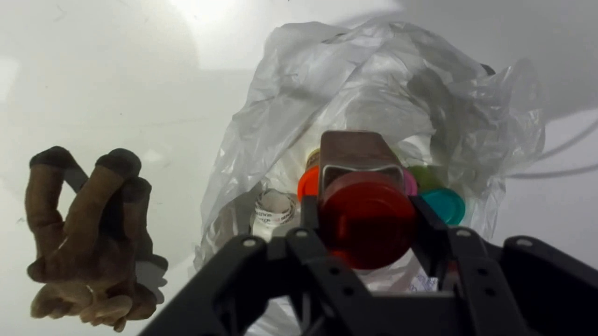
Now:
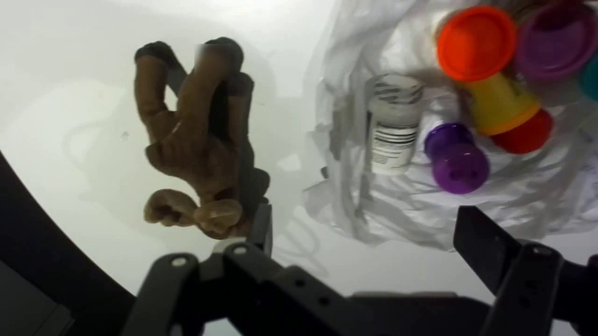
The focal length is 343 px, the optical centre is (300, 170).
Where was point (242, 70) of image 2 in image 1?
[139, 175]
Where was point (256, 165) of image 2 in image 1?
[154, 252]
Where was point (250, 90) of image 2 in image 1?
[147, 192]
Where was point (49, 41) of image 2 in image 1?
out of view
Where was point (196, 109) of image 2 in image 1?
[85, 224]
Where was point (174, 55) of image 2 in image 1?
[72, 158]
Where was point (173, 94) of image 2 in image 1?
[71, 192]
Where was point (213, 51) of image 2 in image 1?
[107, 166]
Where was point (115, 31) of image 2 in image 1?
[10, 133]
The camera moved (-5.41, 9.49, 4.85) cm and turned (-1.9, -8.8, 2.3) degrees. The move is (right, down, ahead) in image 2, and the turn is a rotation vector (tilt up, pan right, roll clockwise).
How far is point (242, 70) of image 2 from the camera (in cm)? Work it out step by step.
In image 1: (139, 175)
Lens distortion: small
With the camera's turn undone = (139, 175) rotated by (1.9, 8.8, -2.3) degrees = (200, 169)
Parallax in y = 169 − 70 = 99 px
Pixels from centre = 169 − 170 = -1 px
Depth = (focal length × move down − pixels from centre × move ahead) ÷ parallax = (343 × 9.49 − (-1) × 4.85) ÷ 99 = (3255.07 − (-4.85)) ÷ 99 = 3259.92 ÷ 99 = 32.9 cm
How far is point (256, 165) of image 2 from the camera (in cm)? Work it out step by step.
In image 1: (154, 252)
Lens distortion: small
With the camera's turn undone = (154, 252) rotated by (1.9, 8.8, -2.3) degrees = (217, 241)
Parallax in y = 241 − 165 = 76 px
Pixels from centre = 241 − 170 = 71 px
Depth = (focal length × move down − pixels from centre × move ahead) ÷ parallax = (343 × 9.49 − 71 × 4.85) ÷ 76 = (3255.07 − 344.35) ÷ 76 = 2910.72 ÷ 76 = 38.3 cm
